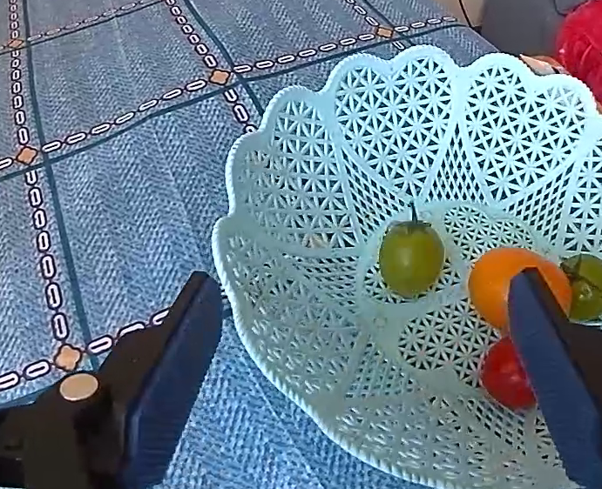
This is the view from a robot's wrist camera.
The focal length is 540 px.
Q1. How far off is pixel (131,304) from whoever took this picture? Answer in a sentence.
A1. The depth of pixel (131,304) is 23.3 cm.

Q2. what is distance of pixel (142,344) to the camera
Answer in a sentence.
A2. The camera sees pixel (142,344) at a depth of 9.3 cm.

Q3. Depth ordering question: pixel (158,264) in front of pixel (138,131) relative to the camera? Answer yes or no.
A3. Yes.

Q4. Looking at this photo, what's the depth of pixel (524,14)? Answer in a sentence.
A4. In this image, the depth of pixel (524,14) is roughly 136.1 cm.

Q5. Measure pixel (138,131) to pixel (213,173), straight line. Answer in a sentence.
A5. The segment joining pixel (138,131) and pixel (213,173) has a length of 5.3 cm.

Q6. What's the camera's distance to pixel (213,173)? Answer in a sentence.
A6. Seen from the camera, pixel (213,173) lies at a depth of 28.0 cm.

Q7. Where along the depth axis is pixel (549,218), counting from the camera? Answer in a sentence.
A7. The depth of pixel (549,218) is 25.2 cm.

